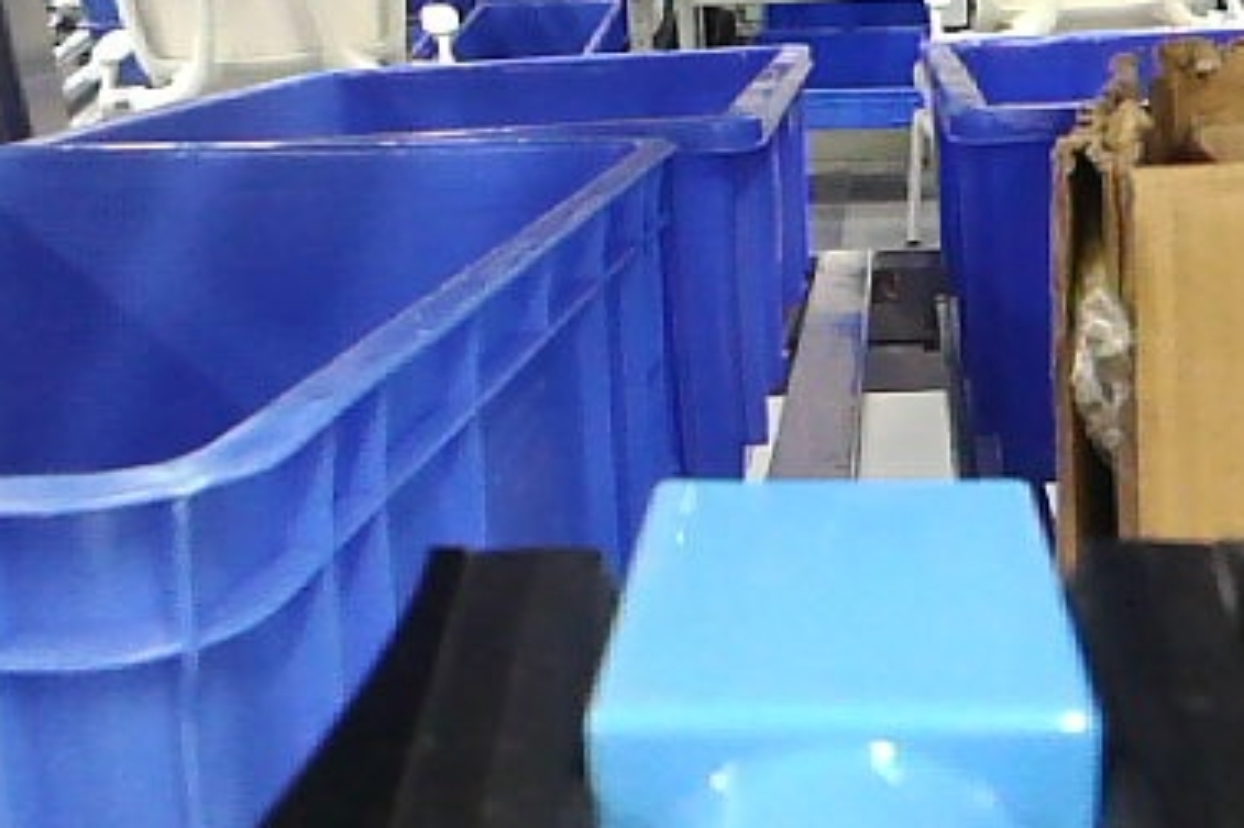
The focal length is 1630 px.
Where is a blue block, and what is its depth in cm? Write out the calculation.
Position in the image: (846, 717)
Opposite edges: (592, 773), (1097, 773)
Apparent size = 1097 - 592 = 505 px
Real size: about 2.8 cm
Distance = focal length * real size / apparent size = 1630 * 2.8 / 505 = 9.0 cm
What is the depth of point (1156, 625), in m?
0.104
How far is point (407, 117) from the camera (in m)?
1.075
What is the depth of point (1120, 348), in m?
0.364
